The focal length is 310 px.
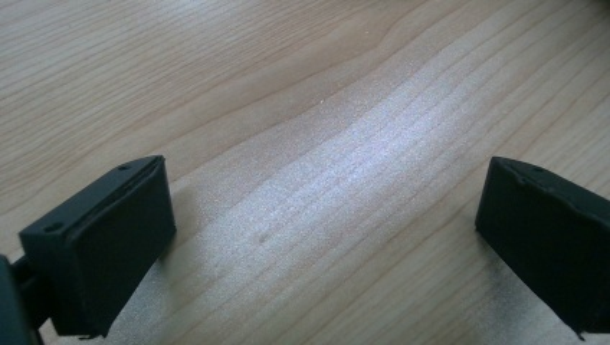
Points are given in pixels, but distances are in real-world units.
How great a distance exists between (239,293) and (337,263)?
0.029 m

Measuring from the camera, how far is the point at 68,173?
101 mm

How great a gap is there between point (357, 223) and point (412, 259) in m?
0.019

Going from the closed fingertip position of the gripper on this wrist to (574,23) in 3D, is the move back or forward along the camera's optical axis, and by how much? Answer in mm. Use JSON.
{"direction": "forward", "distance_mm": 19}

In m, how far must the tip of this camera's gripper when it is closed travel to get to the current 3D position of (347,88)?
0.034

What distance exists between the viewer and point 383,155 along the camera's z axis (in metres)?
0.106

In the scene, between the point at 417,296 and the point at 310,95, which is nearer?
the point at 417,296

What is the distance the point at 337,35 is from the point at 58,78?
0.355 ft

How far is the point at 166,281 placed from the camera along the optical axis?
89 mm

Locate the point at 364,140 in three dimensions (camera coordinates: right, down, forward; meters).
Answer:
(0.021, -0.011, 0.108)

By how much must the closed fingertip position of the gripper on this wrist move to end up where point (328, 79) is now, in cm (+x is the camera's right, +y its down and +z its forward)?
(-0.1, -3.7, 0.6)

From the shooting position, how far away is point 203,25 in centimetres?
12.7

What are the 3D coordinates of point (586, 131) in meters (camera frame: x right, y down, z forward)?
(0.100, -0.015, 0.111)

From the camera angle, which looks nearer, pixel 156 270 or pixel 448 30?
pixel 156 270

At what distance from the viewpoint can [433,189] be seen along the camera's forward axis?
101 millimetres

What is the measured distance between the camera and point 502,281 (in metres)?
0.091

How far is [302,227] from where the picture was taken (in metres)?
0.096

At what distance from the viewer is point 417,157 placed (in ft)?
0.347

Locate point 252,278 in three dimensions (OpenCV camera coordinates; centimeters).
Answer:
(-1.5, 3.0, 9.0)

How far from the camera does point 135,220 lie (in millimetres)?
68

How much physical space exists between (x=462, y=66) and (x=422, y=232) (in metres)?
0.069

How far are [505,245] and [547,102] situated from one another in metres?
0.070

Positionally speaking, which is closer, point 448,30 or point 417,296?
point 417,296

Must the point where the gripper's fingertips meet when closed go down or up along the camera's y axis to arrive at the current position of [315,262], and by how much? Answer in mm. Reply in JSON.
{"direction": "down", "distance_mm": 24}

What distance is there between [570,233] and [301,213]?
0.065m
